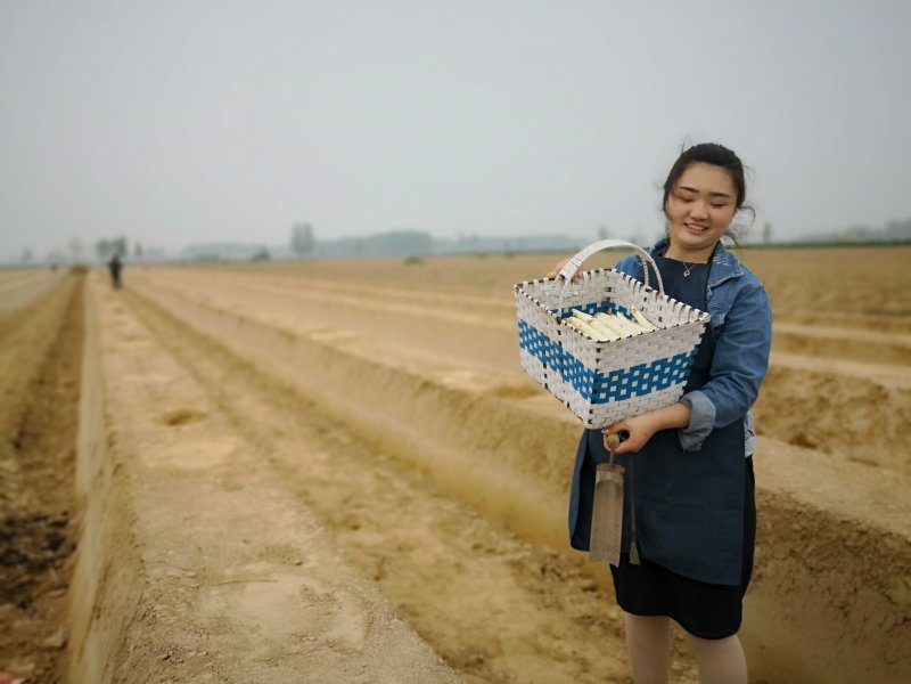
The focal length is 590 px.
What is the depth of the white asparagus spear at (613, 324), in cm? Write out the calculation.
Opposite edges: (602, 312), (621, 338)
Actual size ≈ 8.9 cm
Size in pixels = √((621 - 602)² + (338 - 312)²) = 32 px
Depth = focal length · actual size / size in pixels = 590 · 8.9 / 32 = 164.1 cm
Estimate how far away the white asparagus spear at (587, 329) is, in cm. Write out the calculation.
Opposite edges: (566, 322), (610, 336)
Actual size ≈ 12.6 cm
Size in pixels = √((610 - 566)² + (336 - 322)²) = 46 px
Depth = focal length · actual size / size in pixels = 590 · 12.6 / 46 = 161.6 cm
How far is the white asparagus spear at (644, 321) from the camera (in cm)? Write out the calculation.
Opposite edges: (630, 307), (654, 331)
Actual size ≈ 9.9 cm
Size in pixels = √((654 - 630)² + (331 - 307)²) = 34 px
Depth = focal length · actual size / size in pixels = 590 · 9.9 / 34 = 171.8 cm
